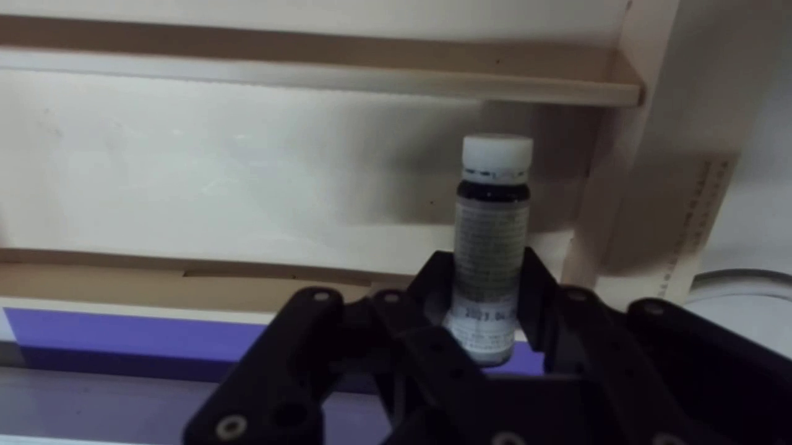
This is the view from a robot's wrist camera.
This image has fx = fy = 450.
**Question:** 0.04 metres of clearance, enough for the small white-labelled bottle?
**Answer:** Yes

